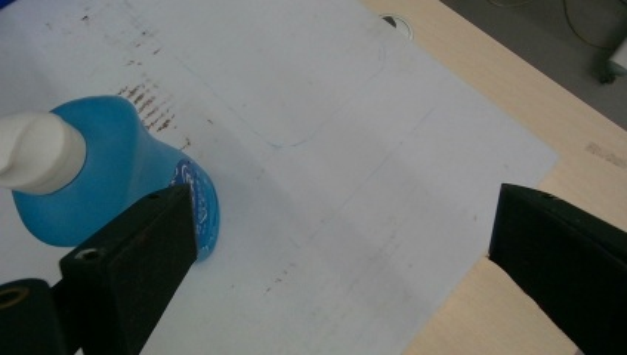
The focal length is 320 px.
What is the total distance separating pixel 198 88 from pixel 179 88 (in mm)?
21

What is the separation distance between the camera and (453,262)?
290mm

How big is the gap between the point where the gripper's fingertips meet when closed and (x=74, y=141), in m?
0.120

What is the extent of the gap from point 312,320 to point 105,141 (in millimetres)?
211

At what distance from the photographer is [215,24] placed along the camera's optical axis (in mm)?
372

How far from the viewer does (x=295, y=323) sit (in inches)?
10.83

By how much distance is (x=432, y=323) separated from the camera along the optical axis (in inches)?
10.85

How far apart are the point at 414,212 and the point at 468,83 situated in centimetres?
17.7

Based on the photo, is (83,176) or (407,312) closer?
(83,176)

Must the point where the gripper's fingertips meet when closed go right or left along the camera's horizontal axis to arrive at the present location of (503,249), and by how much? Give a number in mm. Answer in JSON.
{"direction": "right", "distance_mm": 46}

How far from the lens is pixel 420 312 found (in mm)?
278

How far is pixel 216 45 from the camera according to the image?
0.363 metres

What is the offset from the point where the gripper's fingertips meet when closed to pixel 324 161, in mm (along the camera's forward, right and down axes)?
(207, 3, -22)

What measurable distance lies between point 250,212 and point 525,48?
4.385 feet

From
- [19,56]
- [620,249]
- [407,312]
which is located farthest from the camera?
[19,56]

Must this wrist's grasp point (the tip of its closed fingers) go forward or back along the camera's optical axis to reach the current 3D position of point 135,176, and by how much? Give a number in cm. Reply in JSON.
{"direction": "forward", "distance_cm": 5.4}

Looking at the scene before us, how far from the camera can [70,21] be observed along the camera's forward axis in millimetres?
373

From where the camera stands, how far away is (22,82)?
34.9 centimetres

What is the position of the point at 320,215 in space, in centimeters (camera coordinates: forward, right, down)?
(30.3, 0.7, 3.6)

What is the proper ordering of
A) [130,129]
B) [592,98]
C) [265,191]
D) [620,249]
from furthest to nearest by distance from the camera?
[592,98] → [265,191] → [130,129] → [620,249]

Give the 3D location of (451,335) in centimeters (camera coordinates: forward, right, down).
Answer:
(27.4, 11.9, 13.5)

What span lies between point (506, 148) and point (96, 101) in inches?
13.65

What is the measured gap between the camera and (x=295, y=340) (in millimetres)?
271

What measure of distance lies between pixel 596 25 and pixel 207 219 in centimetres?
161.7

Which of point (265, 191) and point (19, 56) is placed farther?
point (19, 56)

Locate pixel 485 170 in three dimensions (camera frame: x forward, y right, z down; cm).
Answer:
(31.6, 17.1, -0.6)

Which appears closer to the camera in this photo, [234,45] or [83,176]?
[83,176]
